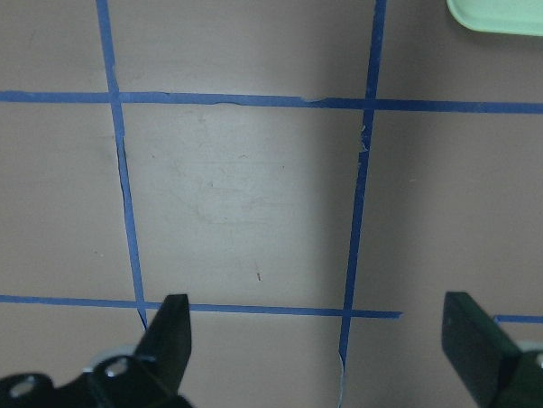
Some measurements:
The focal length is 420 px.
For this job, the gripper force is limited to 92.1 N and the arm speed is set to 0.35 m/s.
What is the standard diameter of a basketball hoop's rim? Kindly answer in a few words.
18 inches (about 46 cm)
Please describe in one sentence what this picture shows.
The picture shows a dull greyish-brown surface marked with a grid of blue tape, with two dark gripper fingers at the lower corners and part of a pale green object at the upper right.
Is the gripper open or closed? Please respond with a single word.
Open
Let me know the depth of the surface at (x=391, y=391). Report lengths in centimetres. A rough figure will do. Leave out the unit.
53
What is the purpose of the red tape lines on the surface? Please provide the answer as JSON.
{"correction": "The tape lines on the surface are blue, not red.", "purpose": "They divide the surface into a grid, but the photo does not show why."}
So how far away from us is the surface at (x=152, y=362) in this picture (centimetres)? A rough figure will do. Leave out the unit.
11
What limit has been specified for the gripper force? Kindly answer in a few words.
92.1 N
How far are the tray at (x=508, y=9) and the surface at (x=125, y=123) from each other (centimetres)? A rough figure will do. Leave out the unit.
36
From the camera, how far is the tray at (x=508, y=9) (centimetres)? A rough figure will do. Leave out the unit.
35
